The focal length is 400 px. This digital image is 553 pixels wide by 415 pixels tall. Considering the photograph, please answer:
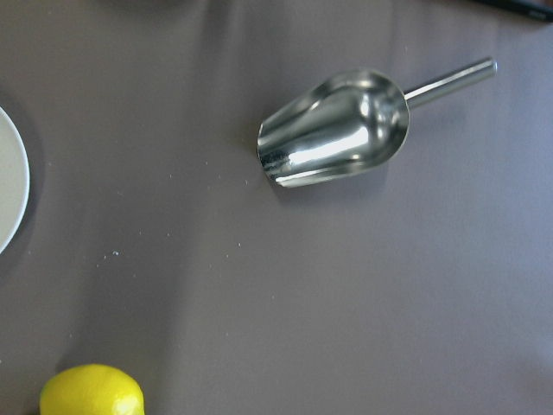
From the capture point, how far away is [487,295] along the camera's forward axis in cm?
41.7

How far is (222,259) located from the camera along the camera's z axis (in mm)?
393

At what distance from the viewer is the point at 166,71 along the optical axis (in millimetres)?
405

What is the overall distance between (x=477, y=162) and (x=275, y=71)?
0.236 metres

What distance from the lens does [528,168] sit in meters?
0.433

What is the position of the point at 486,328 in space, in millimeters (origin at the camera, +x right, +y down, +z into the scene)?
(216, 126, 414)

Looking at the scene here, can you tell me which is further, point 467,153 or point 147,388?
point 467,153

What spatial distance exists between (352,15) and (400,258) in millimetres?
263

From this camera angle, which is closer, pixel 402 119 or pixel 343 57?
pixel 402 119

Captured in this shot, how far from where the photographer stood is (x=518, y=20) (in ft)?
1.468

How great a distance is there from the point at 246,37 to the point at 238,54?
0.020 m

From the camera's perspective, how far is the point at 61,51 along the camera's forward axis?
39.7 cm

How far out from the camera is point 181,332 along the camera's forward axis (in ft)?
1.260

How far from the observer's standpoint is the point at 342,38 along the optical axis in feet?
1.399

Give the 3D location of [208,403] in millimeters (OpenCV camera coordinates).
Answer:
(-66, 188, 381)

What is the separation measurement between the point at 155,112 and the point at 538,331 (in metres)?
0.457

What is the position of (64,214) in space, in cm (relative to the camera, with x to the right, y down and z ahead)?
(-20.5, 0.8, 38.3)

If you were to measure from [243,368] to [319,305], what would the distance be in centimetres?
9.5

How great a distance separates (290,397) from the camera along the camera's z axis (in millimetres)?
389

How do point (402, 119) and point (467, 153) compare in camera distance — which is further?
point (467, 153)

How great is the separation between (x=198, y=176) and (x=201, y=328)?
14.8cm
